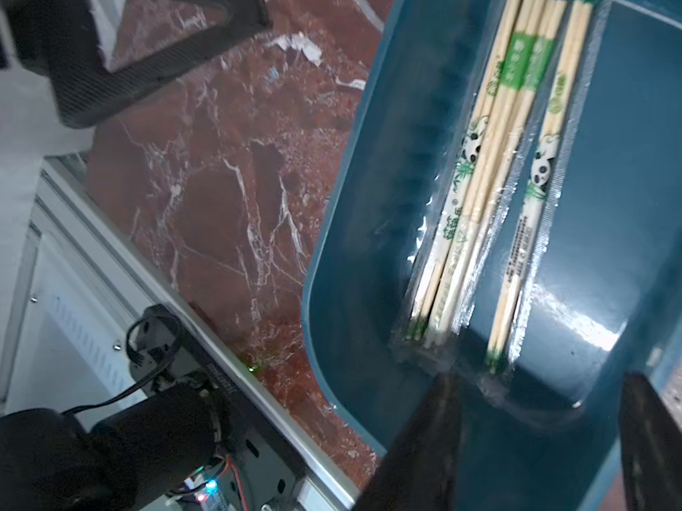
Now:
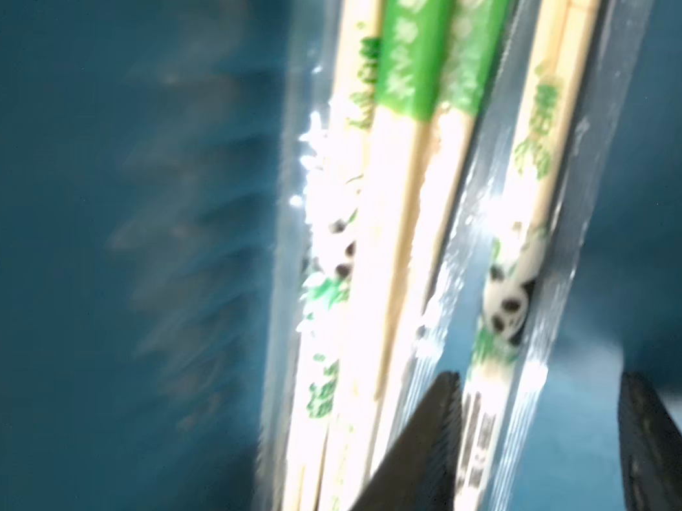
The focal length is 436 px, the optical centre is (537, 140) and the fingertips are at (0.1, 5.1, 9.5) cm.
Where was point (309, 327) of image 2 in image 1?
[454, 186]
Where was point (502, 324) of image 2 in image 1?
[538, 179]
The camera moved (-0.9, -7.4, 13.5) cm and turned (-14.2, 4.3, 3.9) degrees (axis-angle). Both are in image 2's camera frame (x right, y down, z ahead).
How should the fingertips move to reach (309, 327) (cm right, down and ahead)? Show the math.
Match in image 1: (454, 186)
Lens distortion: small
Corrected for the turn = (454, 186) rotated by (14.2, -4.3, -3.9) degrees = (419, 84)
Disparity in y = 84 - 327 = -243 px
Pixels from centre = 84 - 140 = -56 px
Depth = (focal length * move down - pixels from centre * move ahead) / disparity = (436 * (-7.4) - (-56) * 13.5) / (-243) = (-3226.4 - (-756)) / (-243) = -2470.4 / (-243) = 10.2 cm
Right of the camera ~ -5.3 cm
Down from the camera ~ 4.1 cm
Offset = (right, down, depth) - fingertips = (-5.3, 4.1, 10.2) - (0.1, 5.1, 9.5) = (-5.4, -1.0, 0.7) cm
Would the fingertips close on that exact spot? no
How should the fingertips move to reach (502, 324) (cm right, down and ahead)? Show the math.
Match in image 1: (538, 179)
Lens distortion: small
Corrected for the turn = (538, 179) rotated by (14.2, -4.3, -3.9) degrees = (504, 71)
Disparity in y = 71 - 324 = -253 px
Pixels from centre = 71 - 140 = -69 px
Depth = (focal length * move down - pixels from centre * move ahead) / disparity = (436 * (-7.4) - (-69) * 13.5) / (-253) = (-3226.4 - (-931.5)) / (-253) = -2294.9 / (-253) = 9.1 cm
Right of the camera ~ -0.7 cm
Down from the camera ~ 3.6 cm
Offset = (right, down, depth) - fingertips = (-0.7, 3.6, 9.1) - (0.1, 5.1, 9.5) = (-0.8, -1.5, -0.4) cm
Would the fingertips close on that exact spot? maybe
